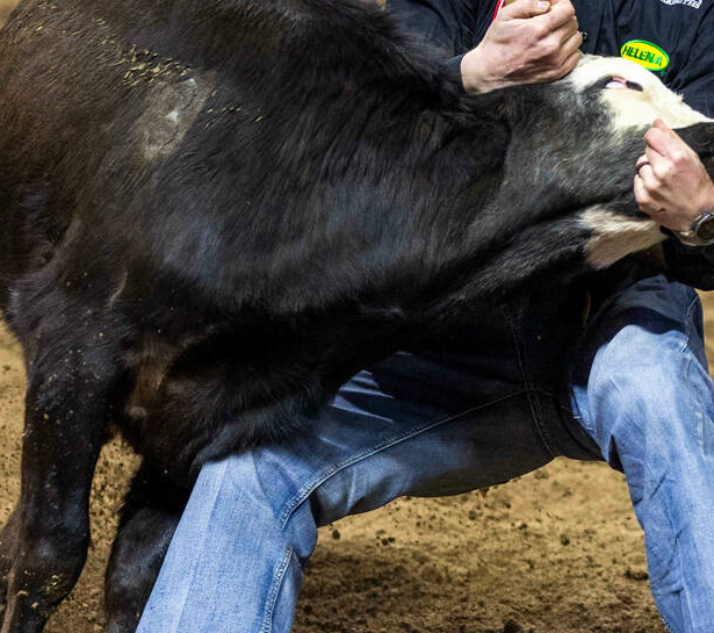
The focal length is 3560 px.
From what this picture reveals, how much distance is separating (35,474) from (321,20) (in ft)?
3.41

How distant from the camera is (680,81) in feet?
23.0

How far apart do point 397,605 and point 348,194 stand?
217 cm

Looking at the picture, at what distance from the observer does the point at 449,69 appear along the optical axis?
6.67m

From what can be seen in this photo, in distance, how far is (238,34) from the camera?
22.3 feet

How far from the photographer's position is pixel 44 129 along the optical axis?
23.3ft

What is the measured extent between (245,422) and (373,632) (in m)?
1.73

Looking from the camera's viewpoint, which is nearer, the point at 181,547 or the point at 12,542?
the point at 181,547

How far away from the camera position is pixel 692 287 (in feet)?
22.5

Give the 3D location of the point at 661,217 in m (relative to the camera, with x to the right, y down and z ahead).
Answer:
(0.52, -0.17, 6.13)

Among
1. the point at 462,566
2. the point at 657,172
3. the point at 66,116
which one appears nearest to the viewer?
the point at 657,172

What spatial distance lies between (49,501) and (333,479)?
0.53 m

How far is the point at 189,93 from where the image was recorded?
21.9 feet

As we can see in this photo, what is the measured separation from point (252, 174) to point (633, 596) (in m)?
2.45

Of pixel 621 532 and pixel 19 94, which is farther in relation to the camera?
pixel 621 532

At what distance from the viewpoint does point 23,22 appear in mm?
7665

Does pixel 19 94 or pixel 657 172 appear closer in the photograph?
pixel 657 172

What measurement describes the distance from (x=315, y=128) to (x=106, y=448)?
2941 mm

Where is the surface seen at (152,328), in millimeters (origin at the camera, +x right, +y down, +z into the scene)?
(-368, 21, 6398)

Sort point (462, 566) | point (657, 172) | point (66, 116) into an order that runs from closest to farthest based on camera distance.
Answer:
1. point (657, 172)
2. point (66, 116)
3. point (462, 566)

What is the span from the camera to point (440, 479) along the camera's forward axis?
23.0 ft

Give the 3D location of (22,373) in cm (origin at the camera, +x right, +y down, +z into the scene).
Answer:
(-98, 17, 1037)

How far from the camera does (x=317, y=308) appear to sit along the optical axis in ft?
21.0
